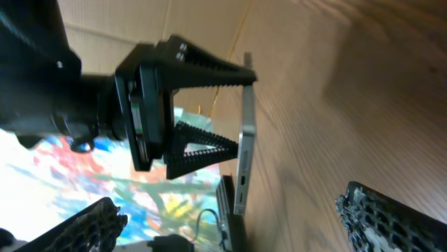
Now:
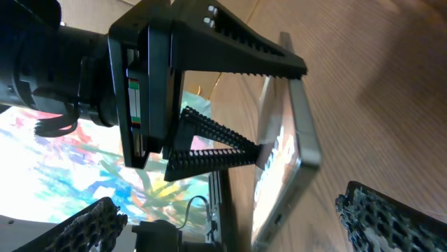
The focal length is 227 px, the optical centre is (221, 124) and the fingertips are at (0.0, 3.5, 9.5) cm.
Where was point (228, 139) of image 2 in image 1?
[213, 141]
